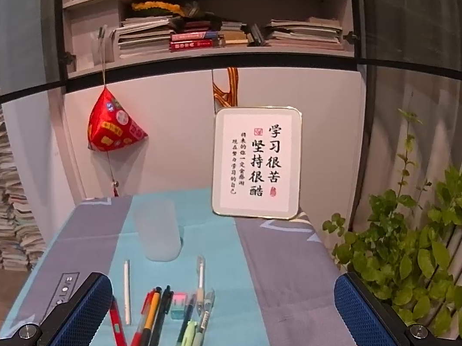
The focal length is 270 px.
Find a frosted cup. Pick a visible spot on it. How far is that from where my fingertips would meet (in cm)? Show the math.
Where the fingertips would meet: pixel (226, 270), depth ≈ 12.9 cm
Frosted cup: pixel (155, 216), depth ≈ 42.4 cm
Forward = object depth − fingertip depth = 42.4 − 12.9 = 29.5 cm
Right of the fingertips ≈ -11.3 cm
Down from the fingertips ≈ -0.5 cm
Distance = √(forward² + right² + down²) = √(29.5² + (-11.3)² + (-0.5)²) = 31.6 cm
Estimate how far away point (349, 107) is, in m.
0.826
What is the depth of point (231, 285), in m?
0.406
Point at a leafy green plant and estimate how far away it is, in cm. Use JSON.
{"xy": [400, 257], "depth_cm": 57.8}
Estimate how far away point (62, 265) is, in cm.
44.7
